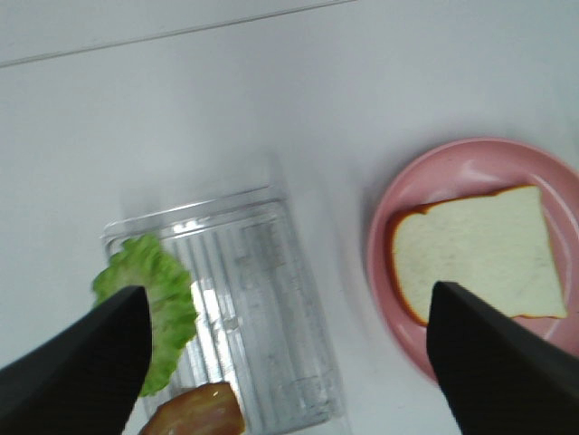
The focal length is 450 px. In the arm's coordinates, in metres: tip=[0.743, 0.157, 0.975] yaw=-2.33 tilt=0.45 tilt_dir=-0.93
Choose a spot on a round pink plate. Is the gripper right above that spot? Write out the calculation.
Round pink plate: pixel (452, 167)
Going straight down, the gripper lands at: (256, 259)
Error right in the picture ≈ 0.163 m
Error up in the picture ≈ 0.081 m
Picture right, in the arm's axes = (cos(yaw), sin(yaw)) = (cos(-2.33), sin(-2.33)) = (-0.688, -0.725)
Picture up, in the arm's axes = (-sin(yaw), cos(yaw)) = (0.725, -0.688)
Move = error right × picture right + error up × picture up = 0.163 × (-0.688, -0.725) + 0.081 × (0.725, -0.688) = (-0.053, -0.174) m
Target = tip + move = (0.743, 0.157) + (-0.053, -0.174) = (0.690, -0.017) m
Length of the move = √((-0.053)² + (-0.174)²) = 0.182 m
Lined up (within 0.02 m)? 0.182 ≥ 0.02, so no
